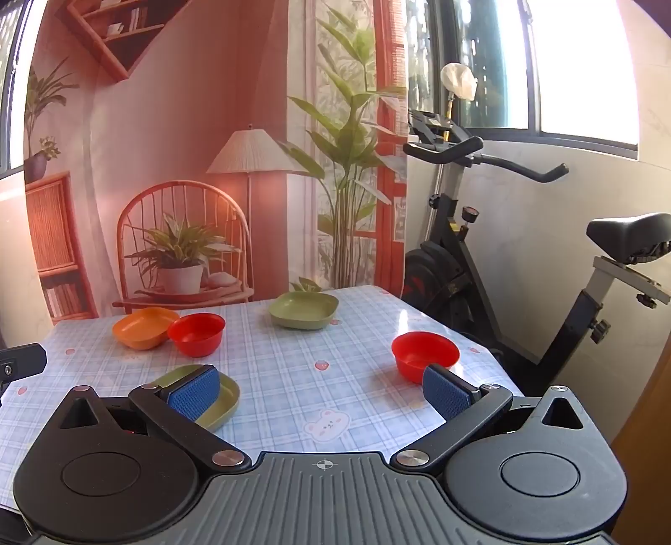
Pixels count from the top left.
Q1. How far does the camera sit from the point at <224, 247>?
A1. 891 millimetres

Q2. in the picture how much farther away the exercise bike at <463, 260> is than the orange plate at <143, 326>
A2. 273 millimetres

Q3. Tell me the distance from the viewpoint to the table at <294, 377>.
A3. 521 millimetres

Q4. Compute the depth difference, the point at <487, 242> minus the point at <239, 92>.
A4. 418 millimetres

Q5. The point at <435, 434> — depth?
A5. 65 millimetres

